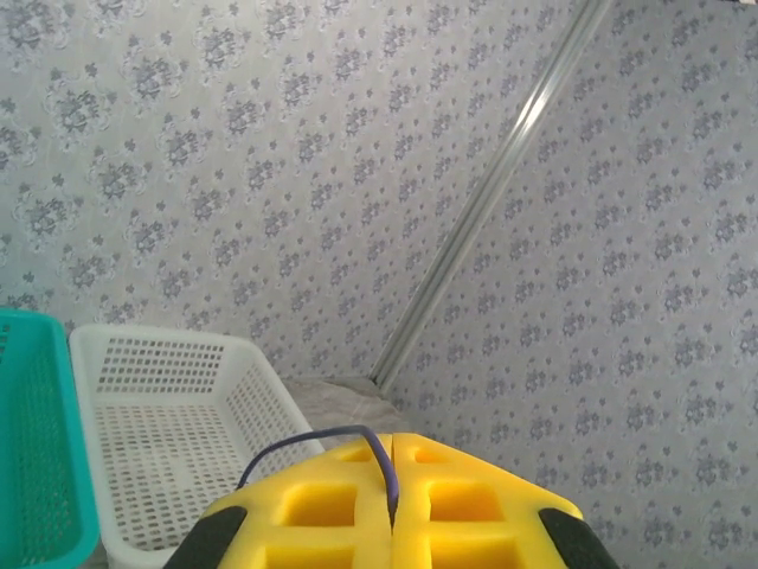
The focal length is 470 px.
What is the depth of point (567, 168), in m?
0.889
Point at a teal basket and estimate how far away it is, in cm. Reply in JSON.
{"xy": [49, 515], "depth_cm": 41.0}
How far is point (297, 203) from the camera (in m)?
0.739
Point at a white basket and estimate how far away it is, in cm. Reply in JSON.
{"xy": [180, 406], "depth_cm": 68.8}
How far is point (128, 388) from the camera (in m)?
0.645
